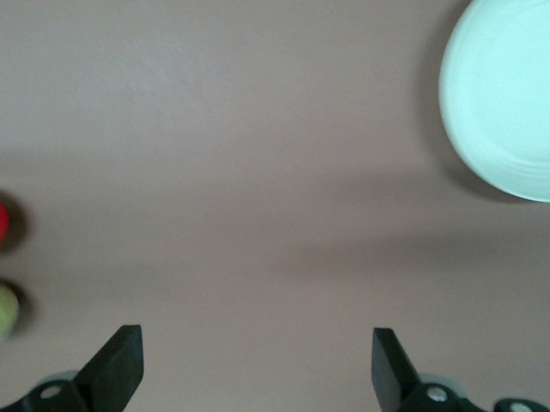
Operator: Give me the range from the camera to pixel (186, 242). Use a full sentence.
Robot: The depth of pixel (186, 242) is 17.2 inches.
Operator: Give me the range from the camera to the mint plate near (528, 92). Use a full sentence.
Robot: The depth of the mint plate near (528, 92) is 14.2 inches.
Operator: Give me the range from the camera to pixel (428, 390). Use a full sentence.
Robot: The depth of pixel (428, 390) is 4.2 inches.
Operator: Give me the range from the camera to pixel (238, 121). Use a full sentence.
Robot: The depth of pixel (238, 121) is 15.8 inches.
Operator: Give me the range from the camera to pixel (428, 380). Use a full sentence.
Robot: The depth of pixel (428, 380) is 17.2 inches.
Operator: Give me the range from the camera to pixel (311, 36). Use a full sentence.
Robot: The depth of pixel (311, 36) is 14.9 inches.
